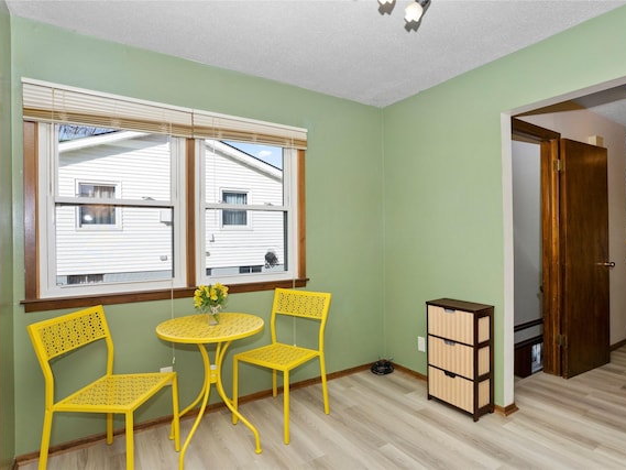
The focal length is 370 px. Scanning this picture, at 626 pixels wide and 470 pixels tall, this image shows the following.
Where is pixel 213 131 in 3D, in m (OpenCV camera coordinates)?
(-0.73, -0.77, 2.77)

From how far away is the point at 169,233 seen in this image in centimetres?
270

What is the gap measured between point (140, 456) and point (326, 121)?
2.86 meters

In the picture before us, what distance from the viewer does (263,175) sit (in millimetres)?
3107

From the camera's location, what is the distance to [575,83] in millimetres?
2226

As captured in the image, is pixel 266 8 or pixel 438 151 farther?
pixel 438 151

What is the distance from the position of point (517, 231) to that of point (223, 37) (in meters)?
3.27

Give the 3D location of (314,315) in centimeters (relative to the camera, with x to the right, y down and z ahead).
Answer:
(1, 62, 285)

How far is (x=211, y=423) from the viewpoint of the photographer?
8.55 ft

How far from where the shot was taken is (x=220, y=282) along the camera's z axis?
2.85 metres

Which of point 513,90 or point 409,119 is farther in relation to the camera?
point 409,119

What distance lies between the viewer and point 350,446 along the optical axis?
90.6 inches

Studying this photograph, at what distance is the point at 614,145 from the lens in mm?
4136

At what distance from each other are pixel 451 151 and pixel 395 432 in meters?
2.18

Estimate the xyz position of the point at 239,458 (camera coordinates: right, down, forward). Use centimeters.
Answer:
(-43, 132, 220)

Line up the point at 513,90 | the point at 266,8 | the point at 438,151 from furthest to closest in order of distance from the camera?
1. the point at 438,151
2. the point at 513,90
3. the point at 266,8

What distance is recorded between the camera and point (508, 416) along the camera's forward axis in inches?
104

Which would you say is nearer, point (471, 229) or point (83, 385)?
point (83, 385)

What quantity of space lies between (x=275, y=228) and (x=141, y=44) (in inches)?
63.6

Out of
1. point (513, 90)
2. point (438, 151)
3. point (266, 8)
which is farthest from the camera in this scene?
point (438, 151)

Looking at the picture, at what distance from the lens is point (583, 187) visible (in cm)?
341

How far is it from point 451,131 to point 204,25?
79.0 inches

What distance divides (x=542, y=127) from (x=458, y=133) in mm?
914
